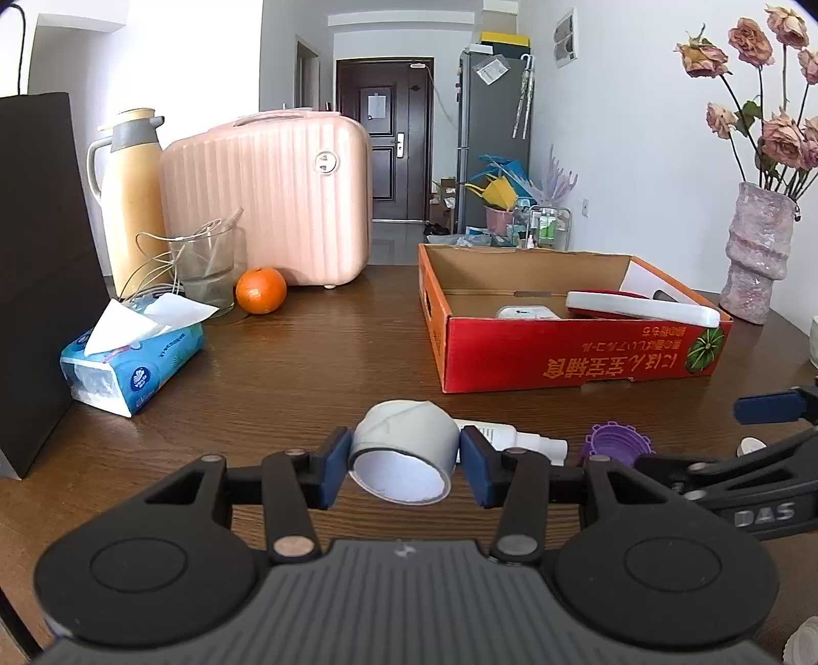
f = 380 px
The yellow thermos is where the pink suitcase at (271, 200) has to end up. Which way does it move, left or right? Left.
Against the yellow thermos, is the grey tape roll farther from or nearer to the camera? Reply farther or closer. Closer.
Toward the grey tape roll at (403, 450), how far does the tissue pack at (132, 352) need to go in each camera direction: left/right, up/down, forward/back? Right: 23.8 cm, down: 2.8 cm, back: 14.2 cm.
